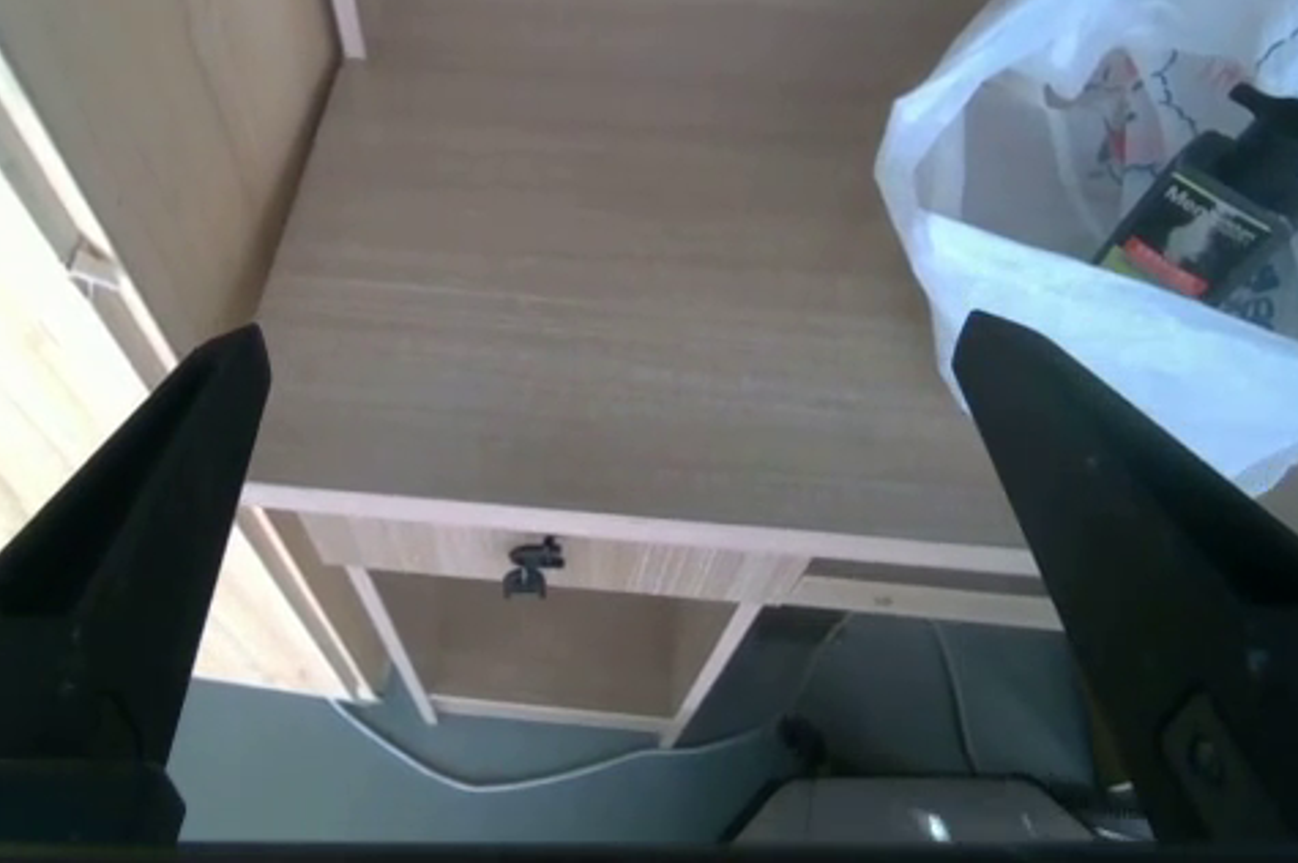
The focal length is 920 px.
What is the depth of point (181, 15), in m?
0.43
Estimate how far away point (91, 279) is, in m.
0.39
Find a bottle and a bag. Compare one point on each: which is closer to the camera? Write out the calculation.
Bottle: at (1225, 206), depth ≈ 43.2 cm
Bag: at (1099, 58), depth ≈ 57.3 cm
Depths: 43.2 < 57.3
Closer: bottle
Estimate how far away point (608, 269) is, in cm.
52.4
